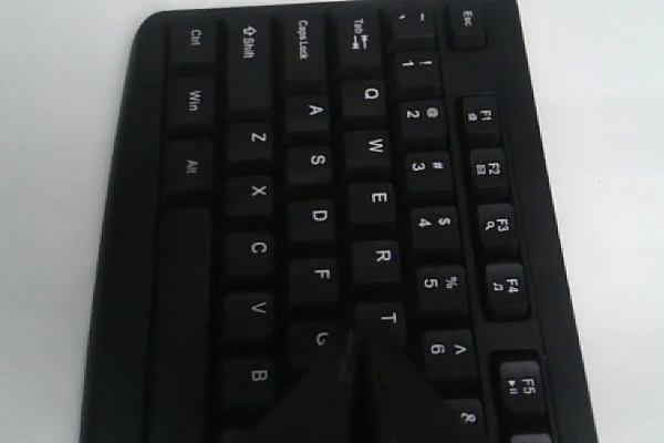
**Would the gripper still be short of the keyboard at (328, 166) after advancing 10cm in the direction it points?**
no

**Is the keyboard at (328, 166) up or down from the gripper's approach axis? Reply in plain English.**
In the gripper frame, the vertical direction toward the keyboard at (328, 166) is up.

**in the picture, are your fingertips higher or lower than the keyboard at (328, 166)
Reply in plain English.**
In the picture, the fingertips appear lower than the keyboard at (328, 166).

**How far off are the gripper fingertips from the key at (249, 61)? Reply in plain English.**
Right now, the key at (249, 61) is 120mm from the gripper tips.

